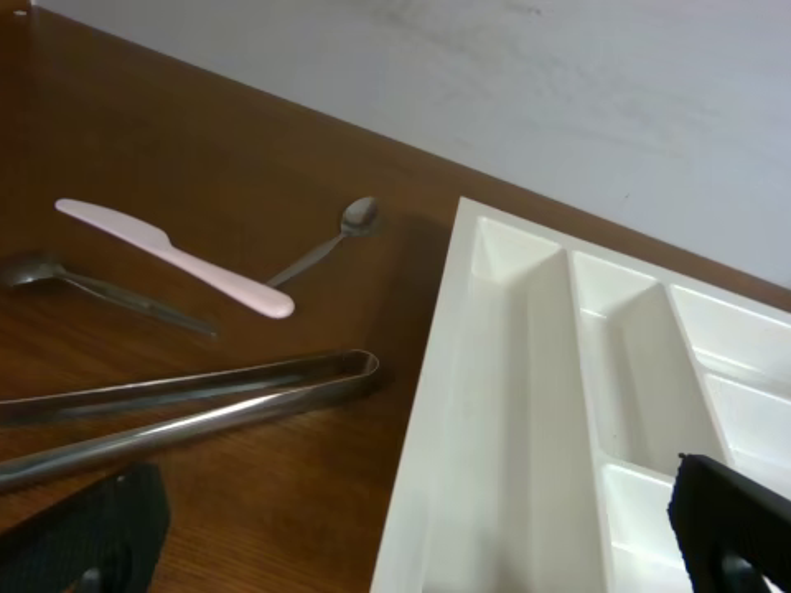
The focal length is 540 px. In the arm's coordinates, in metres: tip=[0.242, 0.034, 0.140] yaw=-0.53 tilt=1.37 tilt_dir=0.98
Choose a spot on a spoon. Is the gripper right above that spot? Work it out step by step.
Spoon: at (361, 213)
Going straight down, the gripper lands: below the image
Gap right in the image ≈ -0.010 m
Gap up in the image ≈ 0.356 m
Image right, in the arm's axes = (cos(yaw), sin(yaw)) = (cos(-0.53), sin(-0.53)) = (0.863, -0.506)
Image up, in the arm's axes = (-sin(yaw), cos(yaw)) = (0.506, 0.863)
Move = gap right × image right + gap up × image up = -0.010 × (0.863, -0.506) + 0.356 × (0.506, 0.863) = (0.172, 0.312) m
Target = tip + move = (0.242, 0.034) + (0.172, 0.312) = (0.414, 0.346) m
Distance to move = √(0.172² + 0.312²) = 0.356 m
Lined up (within 0.02 m)? 0.356 ≥ 0.02, so no
